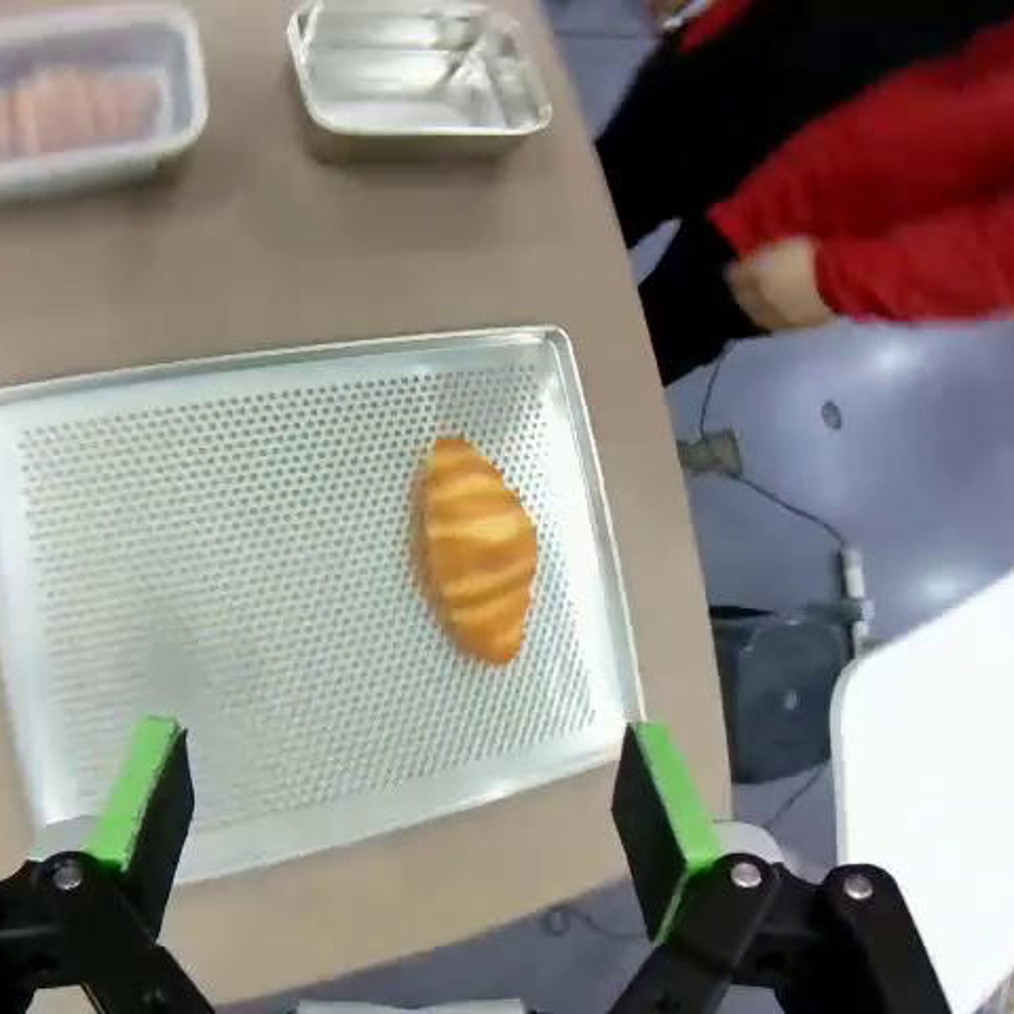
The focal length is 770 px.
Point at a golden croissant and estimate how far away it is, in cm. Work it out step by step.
Pixel: (476, 546)
Edges: (475, 444), (475, 658)
Span in pixels = 658 - 444 = 214 px
True span ≈ 13.5 cm
Distance = focal length * true span / span in pixels = 770 * 13.5 / 214 = 48.6 cm
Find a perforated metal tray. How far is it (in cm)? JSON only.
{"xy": [189, 592], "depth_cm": 44.5}
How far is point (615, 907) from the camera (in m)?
1.491
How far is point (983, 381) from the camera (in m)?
2.167
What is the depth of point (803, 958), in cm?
7.9
